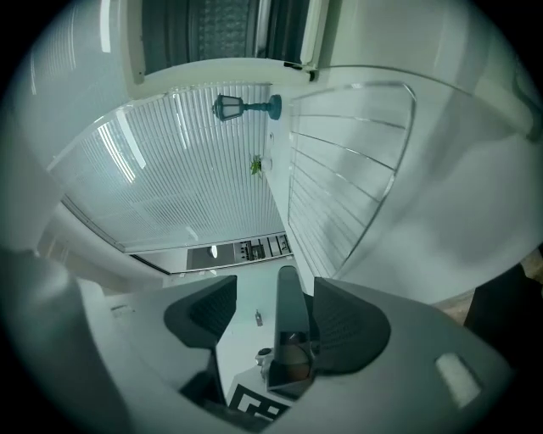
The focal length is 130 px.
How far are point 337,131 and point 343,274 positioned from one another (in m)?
0.207

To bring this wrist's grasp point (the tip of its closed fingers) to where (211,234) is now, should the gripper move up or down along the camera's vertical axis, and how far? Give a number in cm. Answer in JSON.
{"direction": "down", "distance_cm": 9.6}

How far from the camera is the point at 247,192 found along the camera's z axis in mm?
727

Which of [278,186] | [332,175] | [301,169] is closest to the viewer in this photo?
[332,175]

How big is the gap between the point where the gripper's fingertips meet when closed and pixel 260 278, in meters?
1.739

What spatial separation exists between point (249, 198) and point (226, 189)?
0.497 feet

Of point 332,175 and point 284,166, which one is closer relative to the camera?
point 332,175

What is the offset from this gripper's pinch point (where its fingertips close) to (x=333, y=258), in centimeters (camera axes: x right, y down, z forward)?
(10.8, 2.0, 9.3)

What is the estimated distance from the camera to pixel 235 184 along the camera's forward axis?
2.171 feet

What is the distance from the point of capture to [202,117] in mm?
370

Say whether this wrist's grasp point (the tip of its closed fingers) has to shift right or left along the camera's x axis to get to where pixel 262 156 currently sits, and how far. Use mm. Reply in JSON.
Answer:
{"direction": "left", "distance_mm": 44}

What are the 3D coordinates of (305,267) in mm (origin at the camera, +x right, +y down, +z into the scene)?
(84, 137, 319)

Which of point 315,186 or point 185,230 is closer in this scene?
point 315,186

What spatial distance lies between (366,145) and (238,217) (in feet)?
2.777

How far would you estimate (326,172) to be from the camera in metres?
0.185

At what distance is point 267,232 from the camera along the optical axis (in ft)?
3.687

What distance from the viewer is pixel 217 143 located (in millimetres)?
472

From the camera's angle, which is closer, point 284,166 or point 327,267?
point 327,267

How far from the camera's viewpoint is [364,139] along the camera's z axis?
10.7 cm

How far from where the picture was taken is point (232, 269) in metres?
1.720

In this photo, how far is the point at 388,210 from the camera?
0.323 ft

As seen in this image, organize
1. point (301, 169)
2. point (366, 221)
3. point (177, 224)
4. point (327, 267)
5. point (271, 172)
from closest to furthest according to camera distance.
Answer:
1. point (366, 221)
2. point (327, 267)
3. point (301, 169)
4. point (271, 172)
5. point (177, 224)

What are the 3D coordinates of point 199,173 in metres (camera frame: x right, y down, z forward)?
(-0.355, -0.205, 0.554)

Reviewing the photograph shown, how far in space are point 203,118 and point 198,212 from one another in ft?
1.805

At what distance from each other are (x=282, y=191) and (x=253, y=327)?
1635mm

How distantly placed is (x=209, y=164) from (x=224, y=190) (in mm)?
174

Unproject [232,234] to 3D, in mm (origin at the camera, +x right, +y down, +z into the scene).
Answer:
(-339, 154, 1020)
